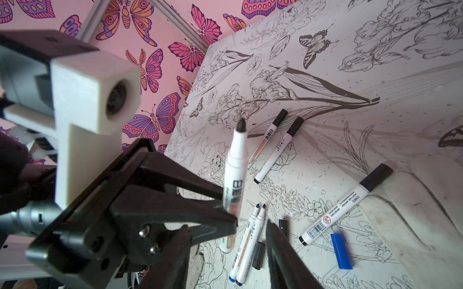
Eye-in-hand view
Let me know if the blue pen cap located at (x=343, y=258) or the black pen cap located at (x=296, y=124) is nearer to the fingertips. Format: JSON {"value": "blue pen cap"}
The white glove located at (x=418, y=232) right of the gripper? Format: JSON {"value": true}
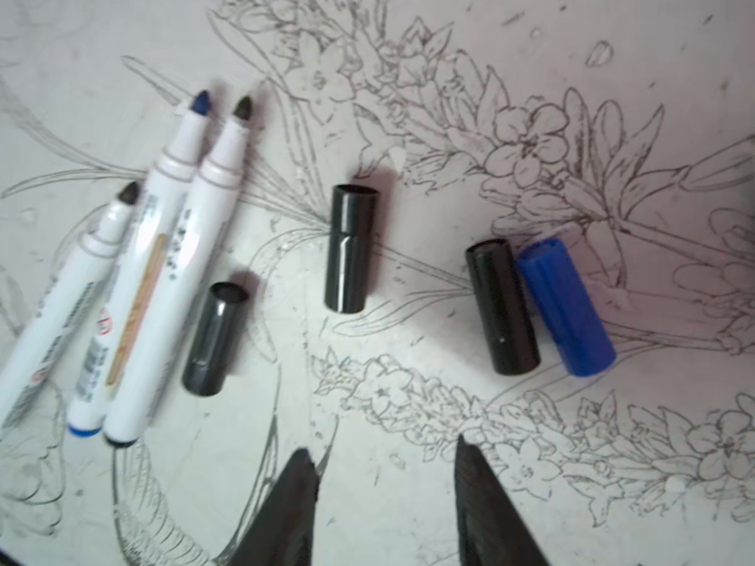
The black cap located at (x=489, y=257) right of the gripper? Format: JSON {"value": true}
